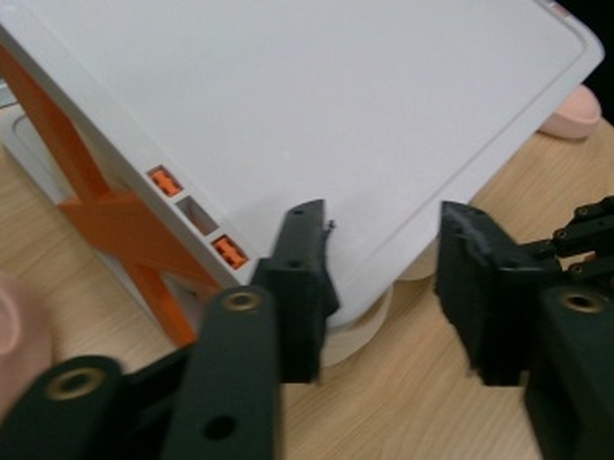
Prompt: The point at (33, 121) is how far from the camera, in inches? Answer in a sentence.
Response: From where the picture was taken, the point at (33, 121) is about 6.6 in away.

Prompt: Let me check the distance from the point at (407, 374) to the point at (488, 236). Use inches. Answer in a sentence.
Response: Between the point at (407, 374) and the point at (488, 236), the distance is 8.7 in.

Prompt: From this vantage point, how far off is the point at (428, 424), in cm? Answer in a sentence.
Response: From the lens, the point at (428, 424) is about 26.8 cm away.

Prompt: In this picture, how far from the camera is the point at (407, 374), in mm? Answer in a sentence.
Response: The estimated depth of the point at (407, 374) from the camera is 281 mm.

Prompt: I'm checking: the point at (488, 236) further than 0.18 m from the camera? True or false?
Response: false

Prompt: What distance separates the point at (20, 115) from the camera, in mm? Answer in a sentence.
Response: The distance between the lens and the point at (20, 115) is 302 mm.

